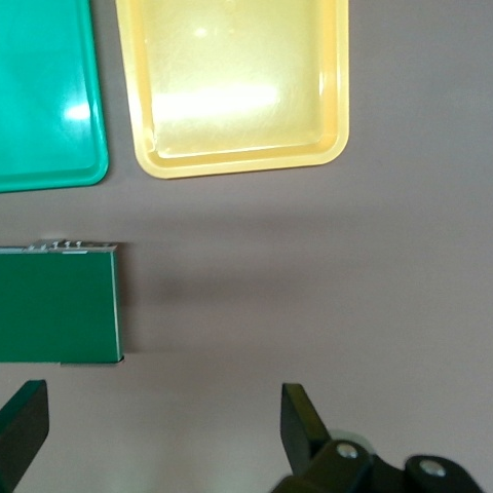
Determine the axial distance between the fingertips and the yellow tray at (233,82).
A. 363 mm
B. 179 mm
A

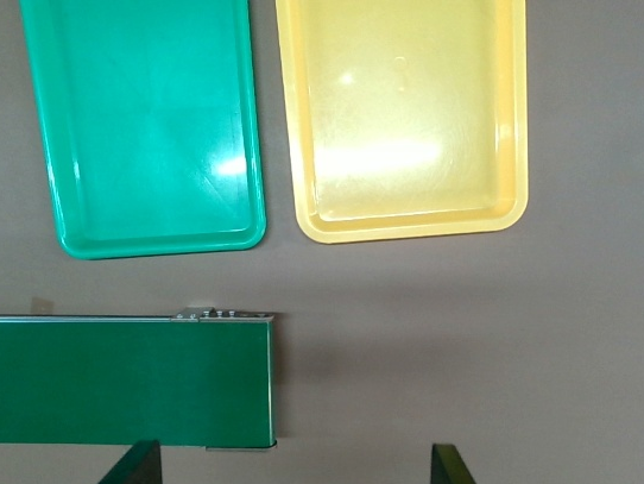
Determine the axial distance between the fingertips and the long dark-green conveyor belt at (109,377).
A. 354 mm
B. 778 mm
A

